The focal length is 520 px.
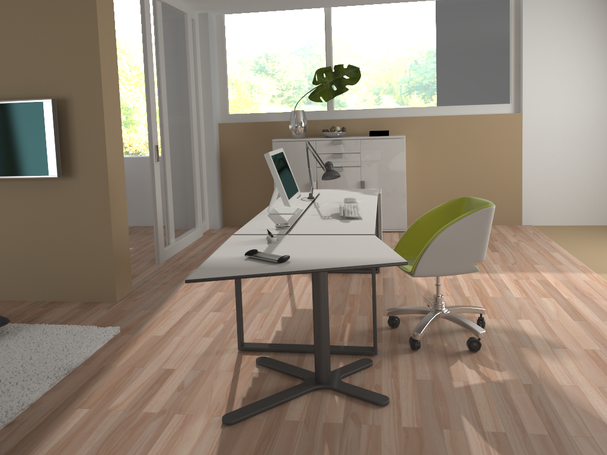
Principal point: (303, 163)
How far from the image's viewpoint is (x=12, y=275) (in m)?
4.05

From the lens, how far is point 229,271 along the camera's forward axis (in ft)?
7.38

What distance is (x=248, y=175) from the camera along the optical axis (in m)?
6.53

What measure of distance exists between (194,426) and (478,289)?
2.45m

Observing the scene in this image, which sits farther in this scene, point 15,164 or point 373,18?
point 373,18

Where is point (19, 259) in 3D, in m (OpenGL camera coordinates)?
(-2.19, -0.75, -4.03)

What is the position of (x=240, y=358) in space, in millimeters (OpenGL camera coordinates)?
(-356, -1103, -2940)

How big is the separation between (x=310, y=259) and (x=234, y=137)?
14.1ft

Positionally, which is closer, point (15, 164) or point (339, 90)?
point (15, 164)

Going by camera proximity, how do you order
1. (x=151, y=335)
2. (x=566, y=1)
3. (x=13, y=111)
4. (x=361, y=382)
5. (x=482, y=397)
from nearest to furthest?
(x=482, y=397) → (x=361, y=382) → (x=151, y=335) → (x=13, y=111) → (x=566, y=1)

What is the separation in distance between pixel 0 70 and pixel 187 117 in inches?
83.3

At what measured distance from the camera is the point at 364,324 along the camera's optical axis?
335cm

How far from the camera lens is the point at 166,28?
5260 millimetres

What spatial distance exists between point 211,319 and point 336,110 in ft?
11.4

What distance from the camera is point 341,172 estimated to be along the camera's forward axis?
5.97 m

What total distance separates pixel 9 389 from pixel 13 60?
238cm

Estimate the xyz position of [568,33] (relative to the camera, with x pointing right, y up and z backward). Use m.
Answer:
(2.95, 1.44, -5.81)

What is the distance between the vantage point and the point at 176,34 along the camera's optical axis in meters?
5.50

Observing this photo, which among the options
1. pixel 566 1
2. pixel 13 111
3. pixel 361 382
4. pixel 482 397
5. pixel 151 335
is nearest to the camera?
pixel 482 397

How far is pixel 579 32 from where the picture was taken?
228 inches

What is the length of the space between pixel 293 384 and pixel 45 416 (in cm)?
117

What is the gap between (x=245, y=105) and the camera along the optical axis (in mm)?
6564

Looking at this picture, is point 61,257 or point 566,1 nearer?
point 61,257
